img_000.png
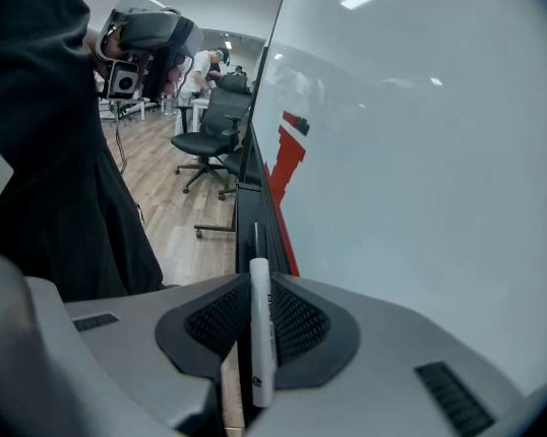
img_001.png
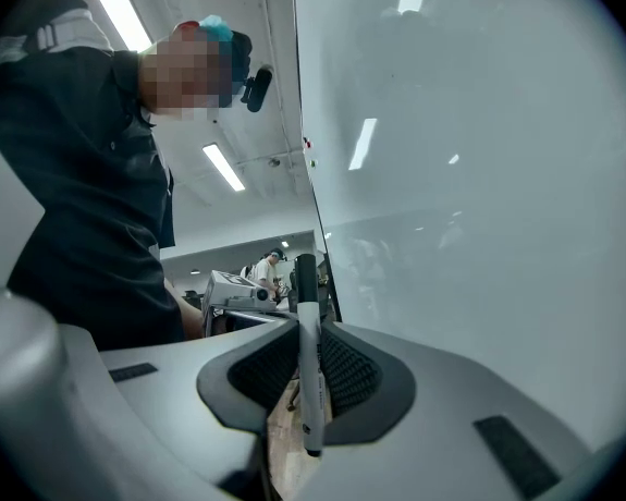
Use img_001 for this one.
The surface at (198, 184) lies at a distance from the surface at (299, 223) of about 229 cm.
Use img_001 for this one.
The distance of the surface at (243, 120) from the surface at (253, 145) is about 45 cm.
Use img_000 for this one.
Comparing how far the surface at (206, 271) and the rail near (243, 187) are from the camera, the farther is the surface at (206, 271).
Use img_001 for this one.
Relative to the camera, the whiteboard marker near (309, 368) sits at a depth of 10 cm.
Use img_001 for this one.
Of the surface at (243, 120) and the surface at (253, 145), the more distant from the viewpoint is the surface at (253, 145).
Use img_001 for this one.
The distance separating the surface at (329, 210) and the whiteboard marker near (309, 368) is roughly 43 cm.
